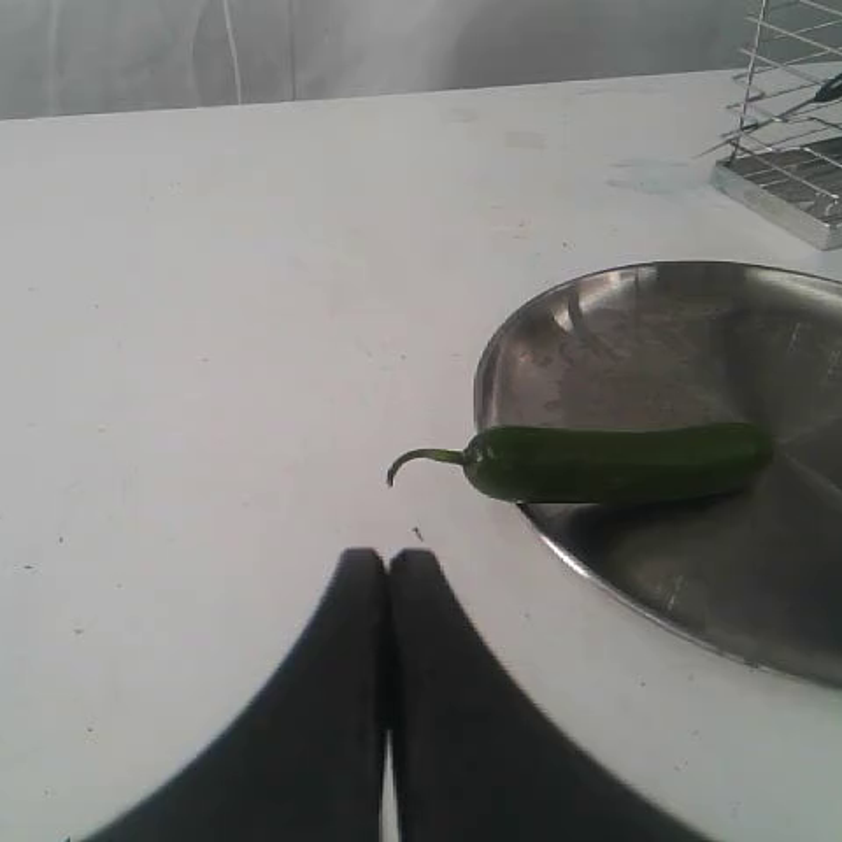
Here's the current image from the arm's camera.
Horizontally, the pepper at column 616, row 462 is offset from the gripper to the right.
Laterally, the plate at column 800, row 560 lies away from the gripper tips by 15.3 cm right.
The forward offset of the pepper at column 616, row 462 from the gripper's fingertips along the approach axis is 19.0 cm.
The forward offset of the plate at column 800, row 560 from the gripper's fingertips along the approach axis is 17.4 cm.
